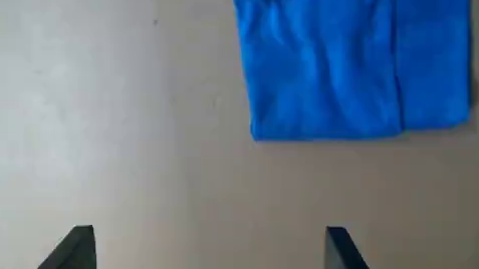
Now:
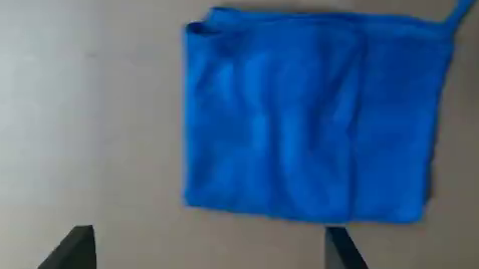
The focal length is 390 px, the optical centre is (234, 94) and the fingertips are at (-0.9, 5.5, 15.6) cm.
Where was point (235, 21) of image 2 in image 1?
out of view
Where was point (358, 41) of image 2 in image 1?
out of view
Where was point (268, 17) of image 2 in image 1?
out of view
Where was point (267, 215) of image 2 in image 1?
[328, 138]
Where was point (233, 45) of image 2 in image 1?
out of view
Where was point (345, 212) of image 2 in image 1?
[397, 124]
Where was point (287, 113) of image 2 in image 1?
[332, 44]
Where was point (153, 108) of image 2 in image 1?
[215, 59]
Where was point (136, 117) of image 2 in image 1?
[202, 69]
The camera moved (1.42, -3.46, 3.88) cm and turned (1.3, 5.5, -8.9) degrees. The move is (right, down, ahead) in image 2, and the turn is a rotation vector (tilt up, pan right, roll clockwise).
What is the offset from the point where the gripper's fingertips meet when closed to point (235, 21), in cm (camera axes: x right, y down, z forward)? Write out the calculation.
Same point in image 1: out of view, so can't triangulate
Depth by eye ~ 24.3 cm
Right of the camera = (x - centre x) * depth / focal length = (235 - 234) * 24.3 / 390 = 0.1 cm
Down from the camera = (y - centre y) * depth / focal length = (21 - 94) * 24.3 / 390 = -4.5 cm
Offset = (right, down, depth) - fingertips = (0.1, -4.5, 24.3) - (-0.9, 5.5, 15.6) = (1.0, -10.0, 8.7) cm
Between the fingers? no
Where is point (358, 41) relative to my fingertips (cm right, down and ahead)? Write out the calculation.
Same point in image 1: out of view, so can't triangulate
Depth by eye ~ 24.3 cm
Right of the camera = (x - centre x) * depth / focal length = (358 - 234) * 24.3 / 390 = 7.7 cm
Down from the camera = (y - centre y) * depth / focal length = (41 - 94) * 24.3 / 390 = -3.3 cm
Offset = (right, down, depth) - fingertips = (7.7, -3.3, 24.3) - (-0.9, 5.5, 15.6) = (8.6, -8.8, 8.7) cm
Between the fingers? no
